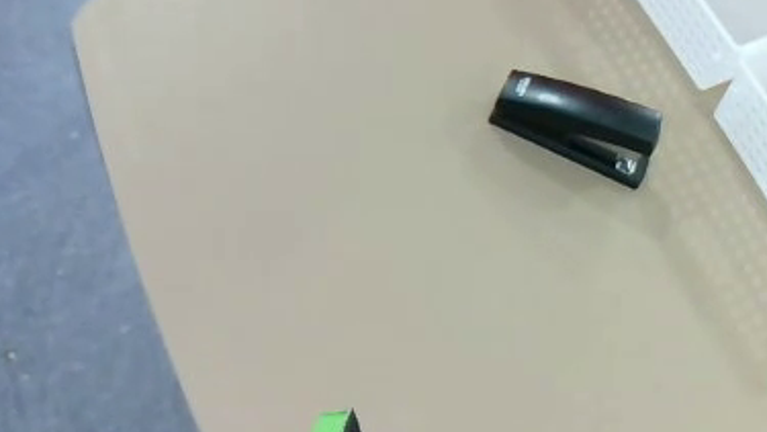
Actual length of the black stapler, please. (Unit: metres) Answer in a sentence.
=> I'd say 0.110 m.
